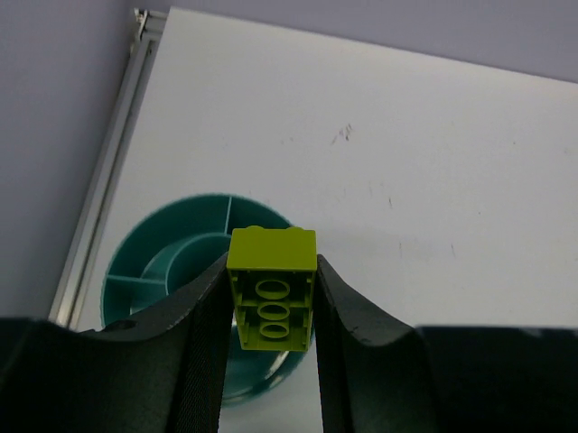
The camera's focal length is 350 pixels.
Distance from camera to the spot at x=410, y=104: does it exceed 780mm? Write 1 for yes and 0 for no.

0

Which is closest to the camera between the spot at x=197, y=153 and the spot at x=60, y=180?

The spot at x=60, y=180

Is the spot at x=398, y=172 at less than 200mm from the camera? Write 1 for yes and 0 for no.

0

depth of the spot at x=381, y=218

About 399mm

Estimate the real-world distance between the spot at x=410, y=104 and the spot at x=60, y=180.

About 430mm

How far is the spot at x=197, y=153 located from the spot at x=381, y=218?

About 219mm

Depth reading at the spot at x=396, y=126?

About 461mm

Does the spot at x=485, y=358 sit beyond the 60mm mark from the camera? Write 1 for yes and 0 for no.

0

